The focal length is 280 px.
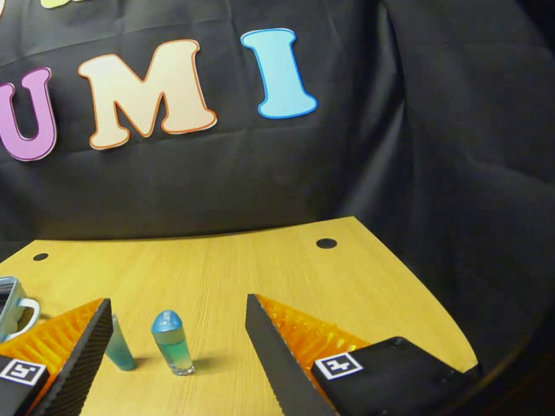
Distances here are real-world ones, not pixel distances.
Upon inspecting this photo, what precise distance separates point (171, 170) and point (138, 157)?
0.344 feet

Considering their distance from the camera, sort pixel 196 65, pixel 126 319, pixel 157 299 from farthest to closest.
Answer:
pixel 196 65
pixel 157 299
pixel 126 319

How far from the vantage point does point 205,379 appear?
1.084 ft

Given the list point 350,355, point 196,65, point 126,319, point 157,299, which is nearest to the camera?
point 350,355

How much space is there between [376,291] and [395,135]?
590mm

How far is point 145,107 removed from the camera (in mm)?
644

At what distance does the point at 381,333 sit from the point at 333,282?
188mm

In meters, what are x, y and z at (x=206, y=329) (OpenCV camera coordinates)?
(-0.107, 0.250, 0.442)

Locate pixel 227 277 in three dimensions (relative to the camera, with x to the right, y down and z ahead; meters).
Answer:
(-0.106, 0.180, 0.606)

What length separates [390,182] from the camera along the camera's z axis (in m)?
0.895

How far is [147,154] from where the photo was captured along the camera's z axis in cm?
68.5

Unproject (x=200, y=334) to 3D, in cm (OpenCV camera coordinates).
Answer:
(-11.4, 25.6, 42.9)

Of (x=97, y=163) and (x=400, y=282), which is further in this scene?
(x=97, y=163)

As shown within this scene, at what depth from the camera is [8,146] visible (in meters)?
0.549

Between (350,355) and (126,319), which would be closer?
(350,355)

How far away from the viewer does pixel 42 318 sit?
36.8 cm

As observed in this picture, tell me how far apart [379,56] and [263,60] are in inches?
16.70

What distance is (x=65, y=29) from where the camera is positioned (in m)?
0.495

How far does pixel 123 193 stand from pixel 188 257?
29.5cm

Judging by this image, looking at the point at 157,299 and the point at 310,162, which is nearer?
the point at 157,299

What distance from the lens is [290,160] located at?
78.5cm

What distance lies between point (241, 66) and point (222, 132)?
0.760 feet

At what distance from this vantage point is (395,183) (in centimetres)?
90.3
